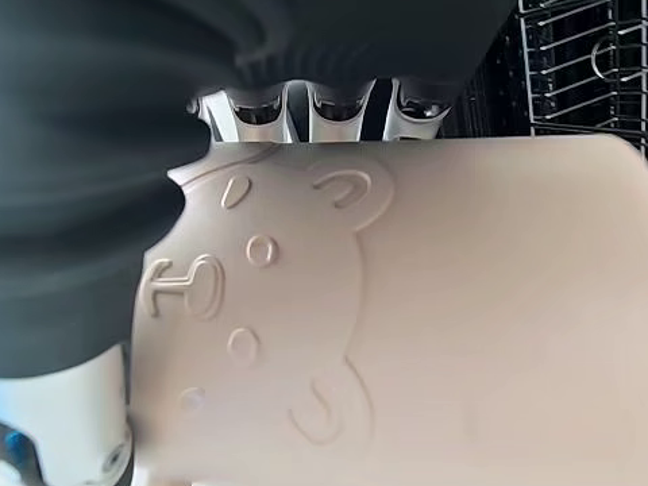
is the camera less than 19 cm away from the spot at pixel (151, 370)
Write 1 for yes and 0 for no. 1
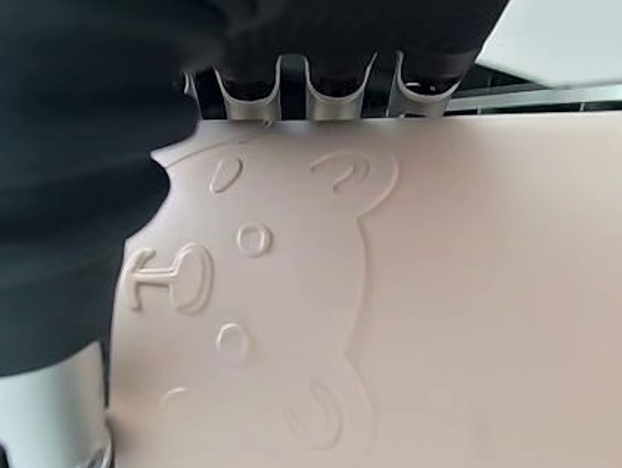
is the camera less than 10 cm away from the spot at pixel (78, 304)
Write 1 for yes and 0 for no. 1
